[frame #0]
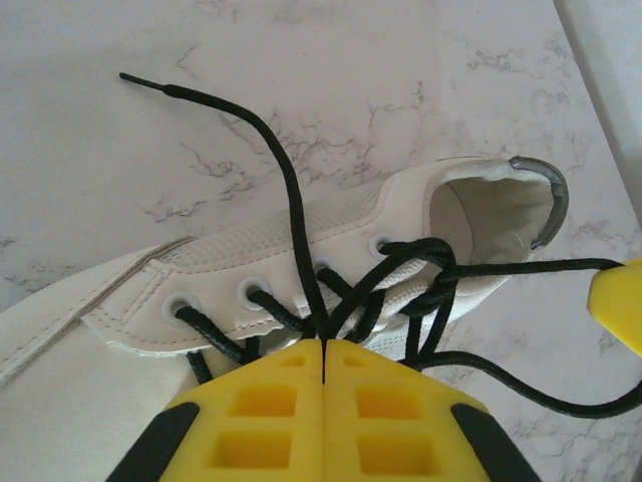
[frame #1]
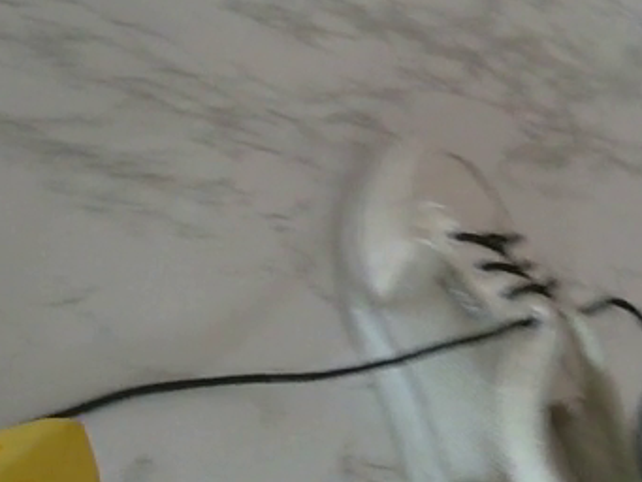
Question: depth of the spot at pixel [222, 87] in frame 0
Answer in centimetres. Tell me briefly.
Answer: Looks like 17.9 centimeters.

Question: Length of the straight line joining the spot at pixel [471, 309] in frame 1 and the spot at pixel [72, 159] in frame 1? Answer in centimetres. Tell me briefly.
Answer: That's roughly 18.4 centimeters.

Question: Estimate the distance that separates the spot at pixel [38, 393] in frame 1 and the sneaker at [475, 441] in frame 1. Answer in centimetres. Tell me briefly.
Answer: Around 16.1 centimeters.

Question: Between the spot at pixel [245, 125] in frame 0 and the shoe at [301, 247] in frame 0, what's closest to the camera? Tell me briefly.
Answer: The shoe at [301, 247] in frame 0, I think.

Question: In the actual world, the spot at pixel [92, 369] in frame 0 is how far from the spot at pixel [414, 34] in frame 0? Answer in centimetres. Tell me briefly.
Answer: It comes to 27.0 centimeters.

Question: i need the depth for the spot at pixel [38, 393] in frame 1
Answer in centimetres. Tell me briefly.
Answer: Looks like 27.4 centimeters.

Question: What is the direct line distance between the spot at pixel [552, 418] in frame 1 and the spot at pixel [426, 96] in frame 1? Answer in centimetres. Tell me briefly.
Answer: The distance is about 25.5 centimeters.

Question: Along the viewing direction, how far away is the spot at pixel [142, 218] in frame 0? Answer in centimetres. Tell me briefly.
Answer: Roughly 15.1 centimeters.

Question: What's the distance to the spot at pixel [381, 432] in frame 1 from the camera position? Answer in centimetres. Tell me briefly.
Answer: It's about 32.4 centimeters away.

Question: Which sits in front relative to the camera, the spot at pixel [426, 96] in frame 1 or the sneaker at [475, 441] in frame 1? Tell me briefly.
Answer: The sneaker at [475, 441] in frame 1 is nearer the lens.

